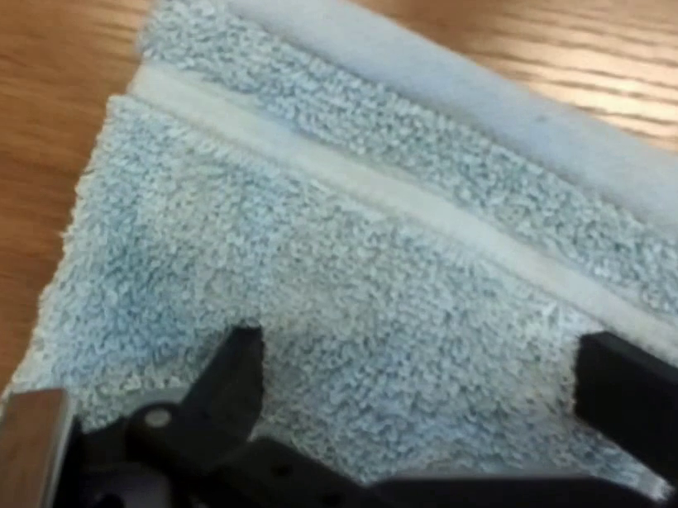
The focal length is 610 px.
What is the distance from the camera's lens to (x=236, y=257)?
0.15 metres

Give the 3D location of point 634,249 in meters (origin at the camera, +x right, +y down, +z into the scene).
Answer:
(0.074, -0.001, 0.154)

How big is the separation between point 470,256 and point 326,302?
38 mm

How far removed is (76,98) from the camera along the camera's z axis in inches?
6.51

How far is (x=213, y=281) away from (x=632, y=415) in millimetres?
103

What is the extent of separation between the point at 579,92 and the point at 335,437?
0.11 metres

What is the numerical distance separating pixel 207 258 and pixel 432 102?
0.07 metres

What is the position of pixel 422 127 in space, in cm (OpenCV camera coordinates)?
(2.1, -3.2, 15.6)

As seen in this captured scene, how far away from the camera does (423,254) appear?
15.3 cm

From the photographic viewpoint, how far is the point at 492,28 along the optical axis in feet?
0.54

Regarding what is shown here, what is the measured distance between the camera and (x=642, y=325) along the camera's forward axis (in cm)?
15.4

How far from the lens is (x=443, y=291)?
0.15 meters

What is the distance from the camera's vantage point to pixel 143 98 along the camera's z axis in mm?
158

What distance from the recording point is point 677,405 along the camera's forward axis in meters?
0.12

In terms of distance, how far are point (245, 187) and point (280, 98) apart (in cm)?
2.5

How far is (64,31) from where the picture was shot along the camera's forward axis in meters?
0.17

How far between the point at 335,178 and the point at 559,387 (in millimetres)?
77

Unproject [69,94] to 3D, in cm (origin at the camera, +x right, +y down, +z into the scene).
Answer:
(-7.4, -4.4, 16.5)
